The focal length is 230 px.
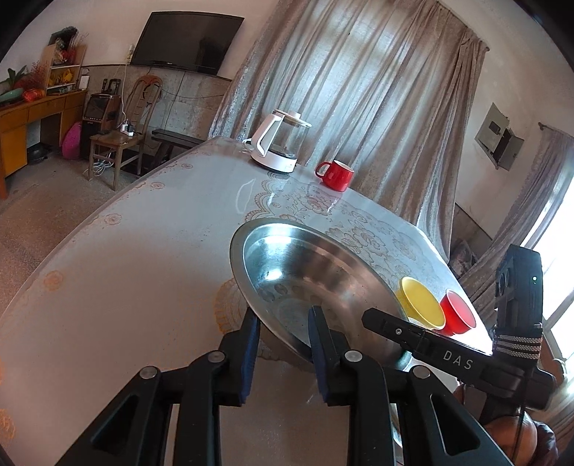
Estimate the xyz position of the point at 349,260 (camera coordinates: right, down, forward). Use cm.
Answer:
(6.4, 2.7, 22.4)

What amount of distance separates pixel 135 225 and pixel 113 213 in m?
0.043

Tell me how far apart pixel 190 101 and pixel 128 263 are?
1.996 meters

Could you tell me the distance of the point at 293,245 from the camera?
0.717 feet

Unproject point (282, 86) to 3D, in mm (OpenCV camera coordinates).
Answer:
(-27, -1169, 1527)

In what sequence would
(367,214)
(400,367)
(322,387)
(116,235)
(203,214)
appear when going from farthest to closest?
(367,214) → (203,214) → (116,235) → (400,367) → (322,387)

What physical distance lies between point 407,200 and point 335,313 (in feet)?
6.019

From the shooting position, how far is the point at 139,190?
307 millimetres

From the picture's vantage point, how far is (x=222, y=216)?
342 mm

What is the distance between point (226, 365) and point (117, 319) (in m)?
0.151

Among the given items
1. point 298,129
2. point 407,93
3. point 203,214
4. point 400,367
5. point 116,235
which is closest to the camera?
point 400,367

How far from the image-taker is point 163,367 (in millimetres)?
137

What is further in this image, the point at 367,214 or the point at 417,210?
the point at 417,210

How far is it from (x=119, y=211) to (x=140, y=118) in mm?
2027

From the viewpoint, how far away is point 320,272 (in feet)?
0.723

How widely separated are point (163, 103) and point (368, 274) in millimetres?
2228

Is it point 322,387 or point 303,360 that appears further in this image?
point 303,360

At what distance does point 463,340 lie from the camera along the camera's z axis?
0.358 metres

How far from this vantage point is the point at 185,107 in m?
1.656

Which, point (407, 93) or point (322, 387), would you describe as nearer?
point (322, 387)

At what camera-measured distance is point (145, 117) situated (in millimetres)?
1595

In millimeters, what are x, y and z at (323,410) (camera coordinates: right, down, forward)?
(34, 160, 158)

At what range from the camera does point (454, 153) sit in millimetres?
1521
